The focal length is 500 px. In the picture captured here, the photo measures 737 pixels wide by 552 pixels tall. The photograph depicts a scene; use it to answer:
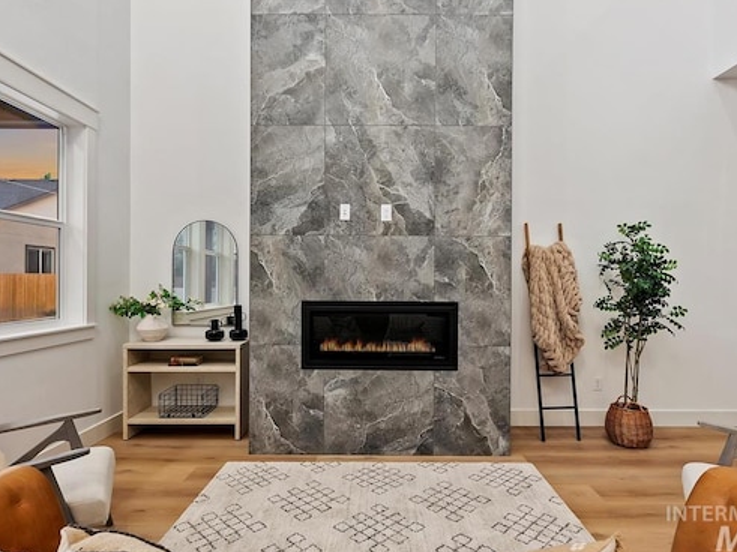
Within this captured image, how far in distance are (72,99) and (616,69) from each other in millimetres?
4027

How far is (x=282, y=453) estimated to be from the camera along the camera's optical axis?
11.2 ft

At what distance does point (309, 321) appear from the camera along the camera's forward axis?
11.4 feet

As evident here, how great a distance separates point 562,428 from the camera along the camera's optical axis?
3952mm

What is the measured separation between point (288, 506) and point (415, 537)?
0.70 metres

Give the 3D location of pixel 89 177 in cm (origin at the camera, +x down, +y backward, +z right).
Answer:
(-70, -358, -198)

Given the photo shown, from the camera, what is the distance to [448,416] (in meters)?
3.41

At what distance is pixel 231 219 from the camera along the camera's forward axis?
409 cm

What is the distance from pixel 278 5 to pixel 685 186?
3384mm

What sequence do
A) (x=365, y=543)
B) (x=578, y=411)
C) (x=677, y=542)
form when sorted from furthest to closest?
(x=578, y=411), (x=365, y=543), (x=677, y=542)

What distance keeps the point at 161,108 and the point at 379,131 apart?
190cm

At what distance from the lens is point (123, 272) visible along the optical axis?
402 centimetres

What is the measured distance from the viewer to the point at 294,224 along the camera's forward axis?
345 cm

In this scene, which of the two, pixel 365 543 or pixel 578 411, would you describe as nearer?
pixel 365 543

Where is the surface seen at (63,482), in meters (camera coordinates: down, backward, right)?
(0.86, -2.09, -1.26)

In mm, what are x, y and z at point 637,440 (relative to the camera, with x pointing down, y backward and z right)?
(1148, -3500, 1875)

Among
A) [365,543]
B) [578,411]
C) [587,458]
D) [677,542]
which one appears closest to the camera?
[677,542]

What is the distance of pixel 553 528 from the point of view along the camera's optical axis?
2379mm

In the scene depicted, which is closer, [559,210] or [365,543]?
[365,543]

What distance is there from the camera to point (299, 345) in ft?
11.3

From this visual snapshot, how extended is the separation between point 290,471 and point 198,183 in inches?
93.3

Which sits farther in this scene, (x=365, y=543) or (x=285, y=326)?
(x=285, y=326)

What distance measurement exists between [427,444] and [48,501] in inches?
97.6
